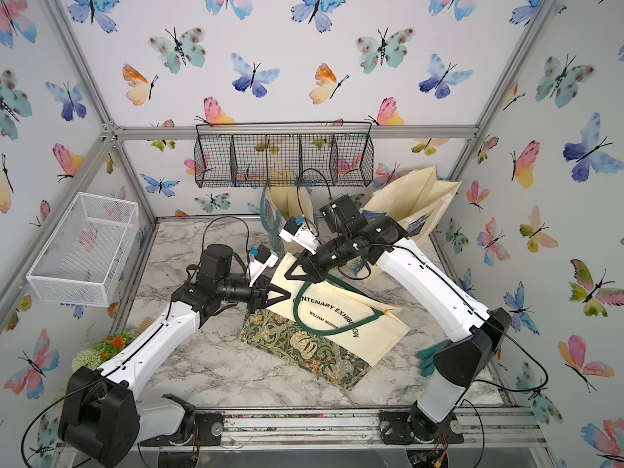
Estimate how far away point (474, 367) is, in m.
0.44
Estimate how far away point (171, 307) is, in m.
0.55
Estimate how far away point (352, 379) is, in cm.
77.3
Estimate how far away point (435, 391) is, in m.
0.59
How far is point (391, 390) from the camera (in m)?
0.82
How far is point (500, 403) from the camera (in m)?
0.80
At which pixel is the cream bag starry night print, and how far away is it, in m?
(420, 193), 1.072 m
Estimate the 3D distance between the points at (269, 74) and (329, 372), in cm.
84.8
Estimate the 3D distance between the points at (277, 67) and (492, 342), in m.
0.83
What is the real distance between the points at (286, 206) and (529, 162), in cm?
75.2
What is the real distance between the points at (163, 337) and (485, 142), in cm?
109.4
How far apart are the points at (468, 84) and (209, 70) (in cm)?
75.3
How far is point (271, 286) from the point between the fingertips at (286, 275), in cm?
5.4
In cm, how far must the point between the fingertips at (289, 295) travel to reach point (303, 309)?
5.4
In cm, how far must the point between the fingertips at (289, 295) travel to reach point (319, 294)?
7.5
